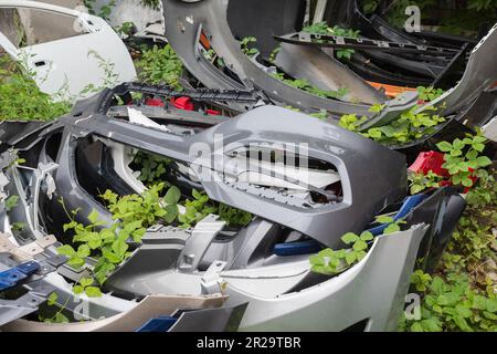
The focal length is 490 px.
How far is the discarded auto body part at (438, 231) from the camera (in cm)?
217.2
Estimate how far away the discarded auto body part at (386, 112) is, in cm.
286.9
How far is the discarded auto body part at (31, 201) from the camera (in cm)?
248.6
